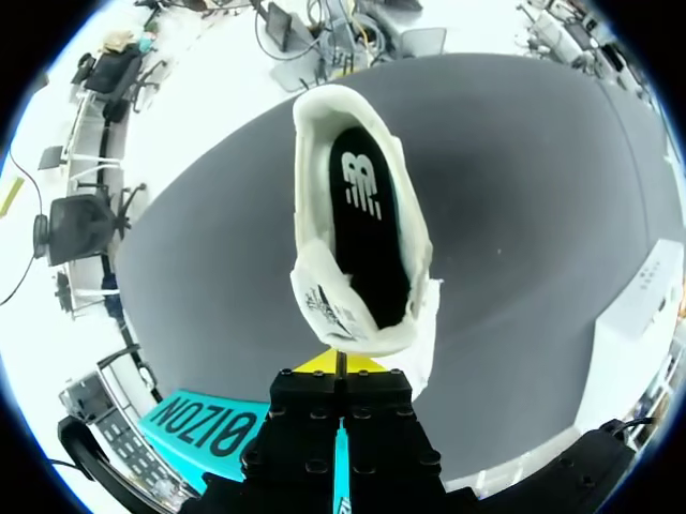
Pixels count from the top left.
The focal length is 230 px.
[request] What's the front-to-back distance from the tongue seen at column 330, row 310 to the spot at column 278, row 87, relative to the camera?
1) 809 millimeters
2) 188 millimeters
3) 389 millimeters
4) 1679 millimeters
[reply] 1
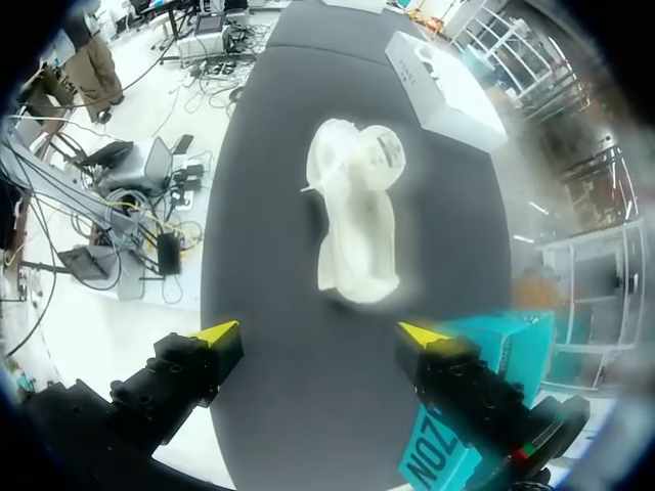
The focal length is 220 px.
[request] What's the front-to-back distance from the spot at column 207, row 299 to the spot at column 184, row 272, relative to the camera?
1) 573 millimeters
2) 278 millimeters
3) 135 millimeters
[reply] 1
